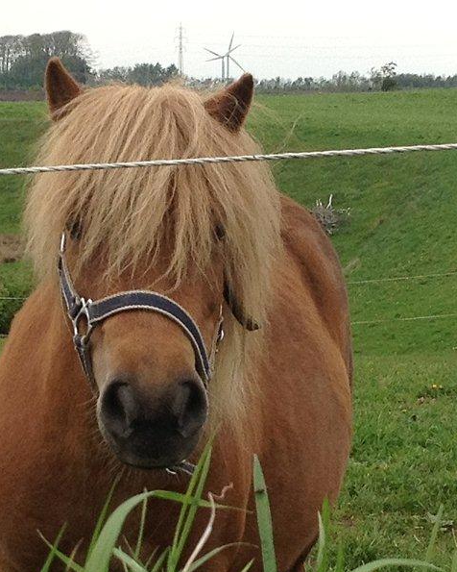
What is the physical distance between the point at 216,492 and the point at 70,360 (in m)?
0.57

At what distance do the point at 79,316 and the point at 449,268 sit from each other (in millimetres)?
30073

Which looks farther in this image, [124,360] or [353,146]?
[353,146]

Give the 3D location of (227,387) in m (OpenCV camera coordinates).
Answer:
(0.00, 0.29, 2.96)

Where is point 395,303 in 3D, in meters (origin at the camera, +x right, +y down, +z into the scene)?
(4.53, 0.49, 28.39)

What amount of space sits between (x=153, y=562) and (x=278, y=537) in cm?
135

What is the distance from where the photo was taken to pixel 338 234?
1497 inches

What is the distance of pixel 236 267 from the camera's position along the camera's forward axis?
2.79 m

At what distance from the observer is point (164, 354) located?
226 cm

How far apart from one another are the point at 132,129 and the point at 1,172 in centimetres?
68

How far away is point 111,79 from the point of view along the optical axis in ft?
10.8

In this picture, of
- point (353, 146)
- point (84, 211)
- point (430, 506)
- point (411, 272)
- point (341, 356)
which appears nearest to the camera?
point (84, 211)

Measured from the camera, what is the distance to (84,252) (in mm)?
2614

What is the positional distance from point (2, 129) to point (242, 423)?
48.3m

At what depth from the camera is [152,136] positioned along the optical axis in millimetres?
2756

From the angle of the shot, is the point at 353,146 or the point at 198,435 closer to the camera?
the point at 198,435

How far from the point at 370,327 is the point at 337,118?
96.5 feet

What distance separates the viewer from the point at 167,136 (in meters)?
2.76

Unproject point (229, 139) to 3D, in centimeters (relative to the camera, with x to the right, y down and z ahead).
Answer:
(0, -41, 293)

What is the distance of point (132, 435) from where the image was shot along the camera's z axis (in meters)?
2.26

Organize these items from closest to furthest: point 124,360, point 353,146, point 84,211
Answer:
1. point 124,360
2. point 84,211
3. point 353,146

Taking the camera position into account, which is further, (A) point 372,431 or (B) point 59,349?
(A) point 372,431

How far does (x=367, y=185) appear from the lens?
42.6 metres
